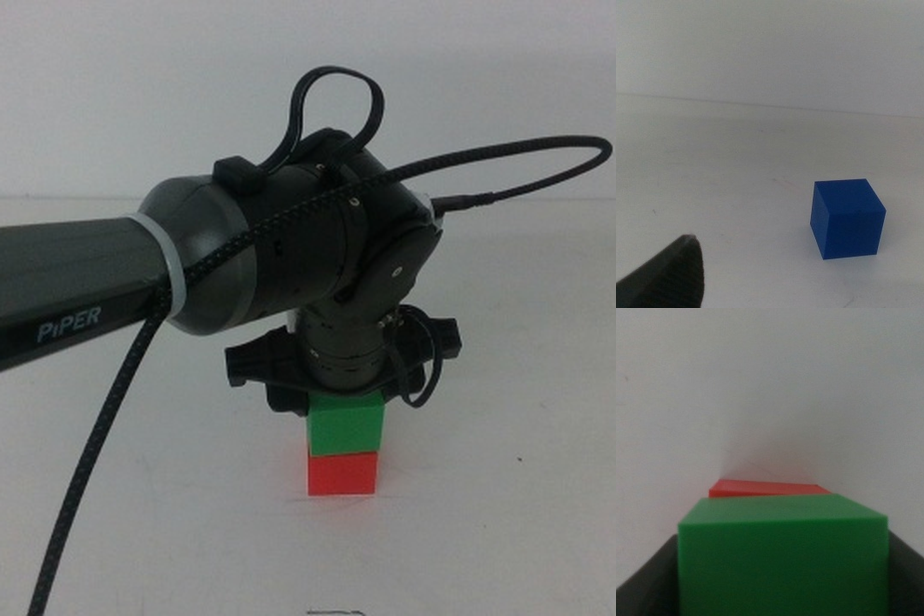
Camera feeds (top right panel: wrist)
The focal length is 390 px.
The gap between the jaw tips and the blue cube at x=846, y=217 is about 0.212 meters.
